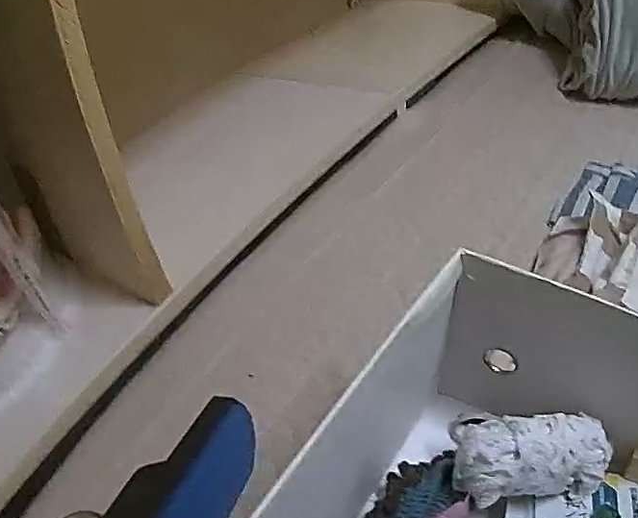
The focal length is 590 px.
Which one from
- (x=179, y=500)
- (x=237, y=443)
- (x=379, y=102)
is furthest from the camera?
(x=379, y=102)

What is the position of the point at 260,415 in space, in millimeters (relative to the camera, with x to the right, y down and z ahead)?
(-41, 101, 376)

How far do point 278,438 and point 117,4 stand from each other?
47.6 centimetres

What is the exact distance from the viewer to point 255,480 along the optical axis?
0.340m

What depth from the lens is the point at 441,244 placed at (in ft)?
1.560

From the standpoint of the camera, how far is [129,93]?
2.052 feet

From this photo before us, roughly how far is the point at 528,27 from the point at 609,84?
267mm

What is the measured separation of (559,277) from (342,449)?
0.814ft

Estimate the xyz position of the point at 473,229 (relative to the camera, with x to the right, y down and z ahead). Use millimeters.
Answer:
(129, -25, 485)

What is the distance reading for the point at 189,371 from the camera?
413mm

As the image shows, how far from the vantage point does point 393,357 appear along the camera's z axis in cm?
24.1

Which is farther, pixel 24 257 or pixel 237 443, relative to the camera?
pixel 24 257

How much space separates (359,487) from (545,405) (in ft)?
0.373

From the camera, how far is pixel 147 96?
64.6 centimetres

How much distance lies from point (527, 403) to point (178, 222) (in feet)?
1.060

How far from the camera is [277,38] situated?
2.613 ft

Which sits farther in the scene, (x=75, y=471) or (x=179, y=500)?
(x=75, y=471)

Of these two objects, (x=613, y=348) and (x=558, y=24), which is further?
(x=558, y=24)

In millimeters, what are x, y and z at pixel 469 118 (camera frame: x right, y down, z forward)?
(162, -155, 624)

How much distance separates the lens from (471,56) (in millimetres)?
759

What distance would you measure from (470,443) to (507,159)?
0.368m

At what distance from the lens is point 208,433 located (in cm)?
10.5

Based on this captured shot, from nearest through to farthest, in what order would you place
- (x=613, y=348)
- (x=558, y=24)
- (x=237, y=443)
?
(x=237, y=443), (x=613, y=348), (x=558, y=24)
